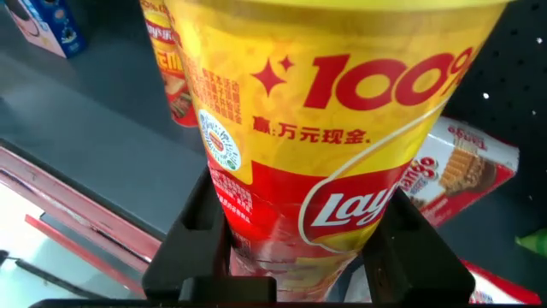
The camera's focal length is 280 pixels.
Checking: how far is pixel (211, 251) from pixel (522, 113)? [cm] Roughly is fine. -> 43 cm
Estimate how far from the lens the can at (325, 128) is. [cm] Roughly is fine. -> 5 cm
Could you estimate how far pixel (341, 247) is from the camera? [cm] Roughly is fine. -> 8 cm
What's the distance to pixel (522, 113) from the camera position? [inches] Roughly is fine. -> 13 in
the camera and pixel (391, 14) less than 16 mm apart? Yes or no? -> no
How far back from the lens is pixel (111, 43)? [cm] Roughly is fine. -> 57 cm
